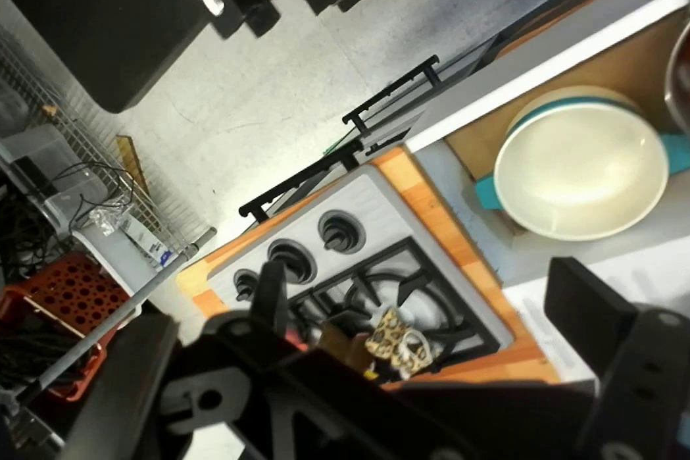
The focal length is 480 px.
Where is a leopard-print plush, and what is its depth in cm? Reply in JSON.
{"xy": [387, 334], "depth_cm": 46.4}
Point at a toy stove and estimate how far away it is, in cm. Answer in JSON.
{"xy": [372, 190], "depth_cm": 42.9}
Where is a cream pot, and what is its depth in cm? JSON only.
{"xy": [584, 163], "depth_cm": 43.1}
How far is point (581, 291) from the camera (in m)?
0.133
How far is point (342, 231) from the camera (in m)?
0.460
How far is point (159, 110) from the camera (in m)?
1.328
